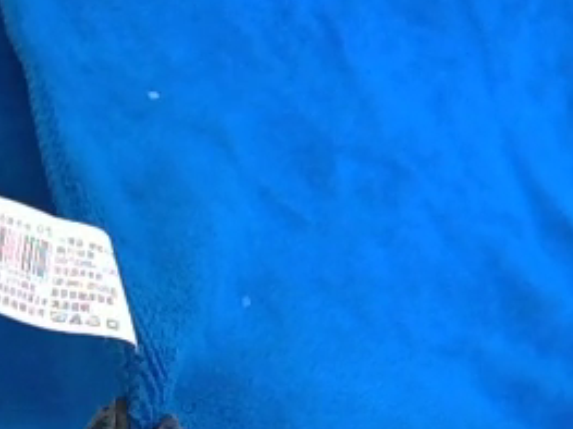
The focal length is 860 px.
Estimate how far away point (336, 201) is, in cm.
31.5
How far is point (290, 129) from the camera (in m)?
0.302
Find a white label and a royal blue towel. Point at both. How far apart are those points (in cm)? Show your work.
White label: pixel (40, 268), depth ≈ 15.3 cm
Royal blue towel: pixel (288, 44), depth ≈ 29.6 cm
Gap in the image plane ≈ 10.8 cm
Depth gap = 29.6 − 15.3 = 14.3 cm
Total distance = √(gap in the image plane² + depth gap²) = √(10.8² + 14.3²) = 17.9 cm
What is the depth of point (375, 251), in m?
0.323
